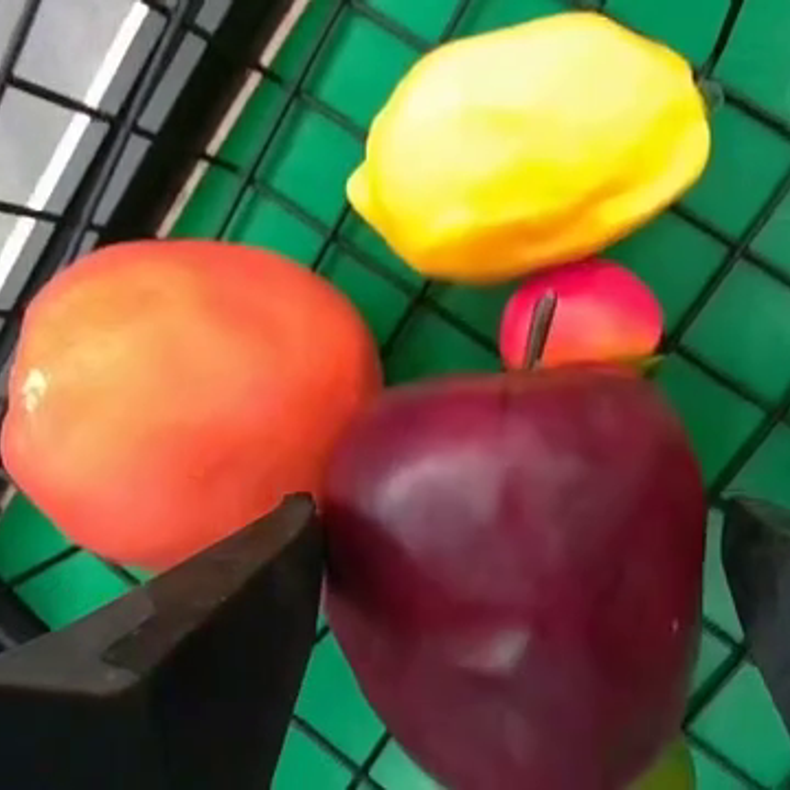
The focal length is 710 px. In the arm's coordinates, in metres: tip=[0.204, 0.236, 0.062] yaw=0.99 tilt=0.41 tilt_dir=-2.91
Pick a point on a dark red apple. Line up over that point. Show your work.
Dark red apple: pixel (512, 551)
Where the gripper would land: (528, 525)
Error right in the picture ≈ 0.003 m
Error up in the picture ≈ 0.002 m
Picture right, in the arm's axes = (cos(yaw), sin(yaw)) = (cos(0.99), sin(0.99)) = (0.549, 0.836)
Picture up, in the arm's axes = (-sin(yaw), cos(yaw)) = (-0.836, 0.549)
Move = error right * picture right + error up * picture up = 0.003 * (0.549, 0.836) + 0.002 * (-0.836, 0.549) = (0.000, 0.004) m
Goal = tip + move = (0.204, 0.236) + (0.000, 0.004) = (0.204, 0.240) m
Distance to move = sqrt(0.000^2 + 0.004^2) = 0.004 m
Lined up before moving (within 0.02 m)? 0.004 < 0.02, so yes
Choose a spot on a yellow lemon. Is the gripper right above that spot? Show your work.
Yellow lemon: pixel (534, 137)
Where the gripper would land: (528, 525)
Error right in the picture ≈ -0.003 m
Error up in the picture ≈ 0.063 m
Picture right, in the arm's axes = (cos(yaw), sin(yaw)) = (cos(0.99), sin(0.99)) = (0.549, 0.836)
Picture up, in the arm's axes = (-sin(yaw), cos(yaw)) = (-0.836, 0.549)
Move = error right * picture right + error up * picture up = -0.003 * (0.549, 0.836) + 0.063 * (-0.836, 0.549) = (-0.054, 0.032) m
Goal = tip + move = (0.204, 0.236) + (-0.054, 0.032) = (0.150, 0.268) m
Distance to move = sqrt((-0.054)^2 + 0.032^2) = 0.063 m
Lined up (within 0.02 m)? 0.063 >= 0.02, so no
